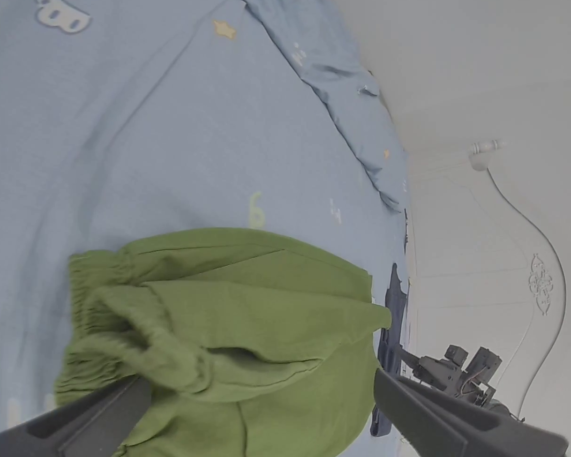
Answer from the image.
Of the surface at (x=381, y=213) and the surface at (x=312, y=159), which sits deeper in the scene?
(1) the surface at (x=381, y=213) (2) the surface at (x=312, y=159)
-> (1) the surface at (x=381, y=213)
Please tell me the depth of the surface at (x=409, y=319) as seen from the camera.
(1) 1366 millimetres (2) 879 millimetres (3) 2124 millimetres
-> (2) 879 millimetres
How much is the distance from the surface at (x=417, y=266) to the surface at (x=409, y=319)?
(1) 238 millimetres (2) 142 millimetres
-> (1) 238 millimetres
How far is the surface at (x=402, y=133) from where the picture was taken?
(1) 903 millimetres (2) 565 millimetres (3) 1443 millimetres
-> (3) 1443 millimetres
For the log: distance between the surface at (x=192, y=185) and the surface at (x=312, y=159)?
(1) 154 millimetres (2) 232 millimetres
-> (2) 232 millimetres
